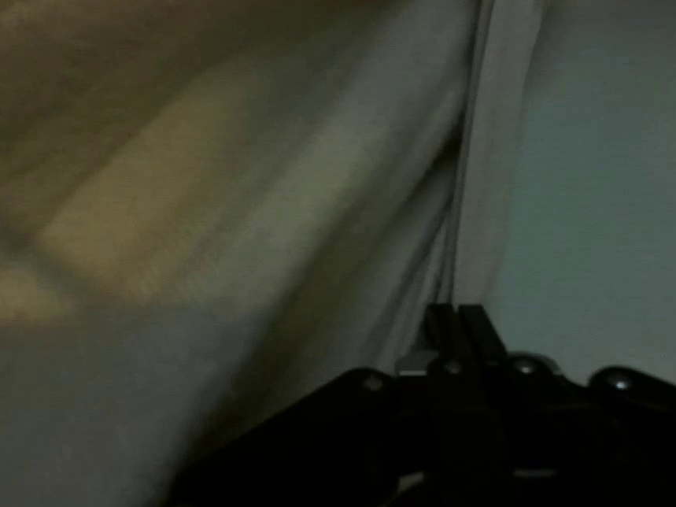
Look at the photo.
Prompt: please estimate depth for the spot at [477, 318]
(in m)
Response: Approximately 0.154 meters

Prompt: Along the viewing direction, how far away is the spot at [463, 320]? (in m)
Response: Approximately 0.154 meters

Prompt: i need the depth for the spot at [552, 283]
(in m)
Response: Approximately 0.250 meters

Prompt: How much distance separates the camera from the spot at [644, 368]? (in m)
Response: Approximately 0.217 meters

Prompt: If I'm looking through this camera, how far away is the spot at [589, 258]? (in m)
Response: Approximately 0.259 meters

